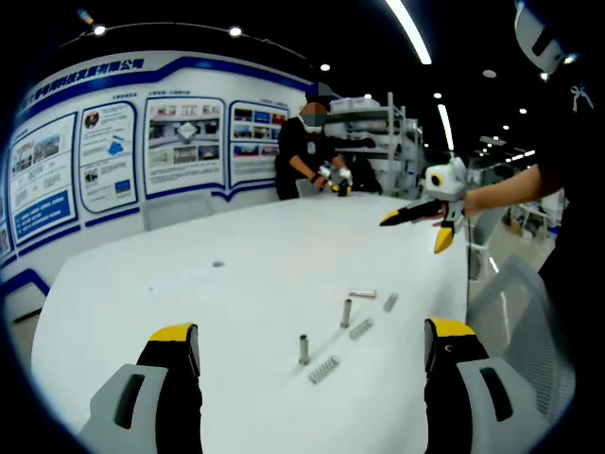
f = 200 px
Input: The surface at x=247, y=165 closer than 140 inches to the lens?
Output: Yes.
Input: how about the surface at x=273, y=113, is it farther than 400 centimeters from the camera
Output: No.
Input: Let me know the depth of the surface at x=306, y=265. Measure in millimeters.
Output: Estimated at 537 millimeters.
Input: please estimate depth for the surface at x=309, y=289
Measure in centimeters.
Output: Depth: 43.1 centimeters.
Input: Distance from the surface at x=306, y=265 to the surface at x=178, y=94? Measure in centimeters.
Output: ~225.0 centimeters
